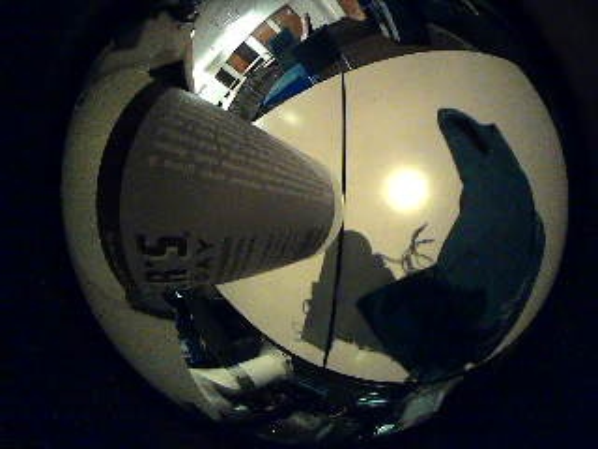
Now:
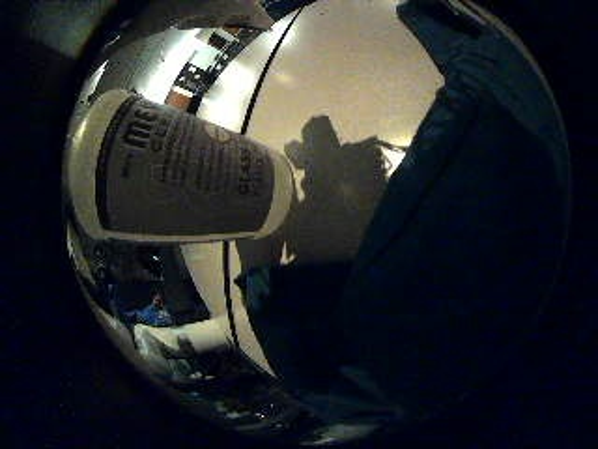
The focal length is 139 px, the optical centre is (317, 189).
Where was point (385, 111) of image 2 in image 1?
[439, 204]
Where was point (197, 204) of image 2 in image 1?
moved
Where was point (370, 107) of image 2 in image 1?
[433, 202]
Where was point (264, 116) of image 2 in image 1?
[362, 194]
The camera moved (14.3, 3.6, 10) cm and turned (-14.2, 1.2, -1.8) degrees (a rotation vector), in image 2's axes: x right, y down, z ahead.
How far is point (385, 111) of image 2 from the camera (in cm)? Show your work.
In image 1: (439, 204)
Lens distortion: too large to triangulate
Depth by eye ≈ 7.7 cm
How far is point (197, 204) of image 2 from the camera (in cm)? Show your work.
In image 1: it moved, so can't triangulate
Depth by eye ≈ 5.1 cm
